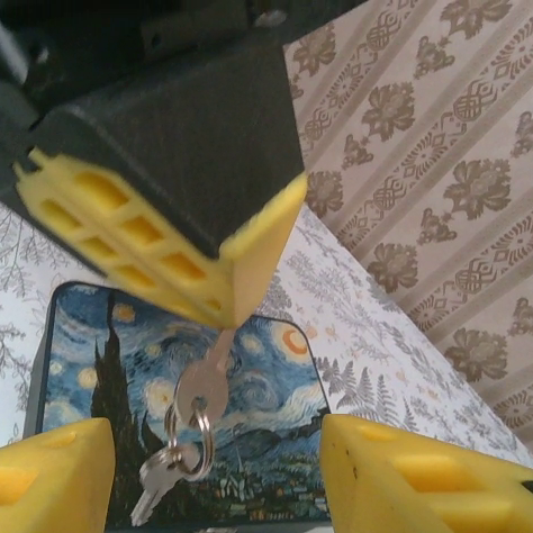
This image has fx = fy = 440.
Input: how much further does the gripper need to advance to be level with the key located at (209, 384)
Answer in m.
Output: 0.02 meters.
